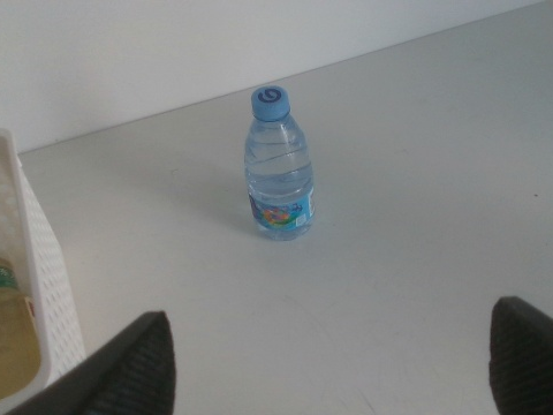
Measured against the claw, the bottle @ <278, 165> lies left.
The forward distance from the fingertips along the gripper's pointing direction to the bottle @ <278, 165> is 341 millimetres.
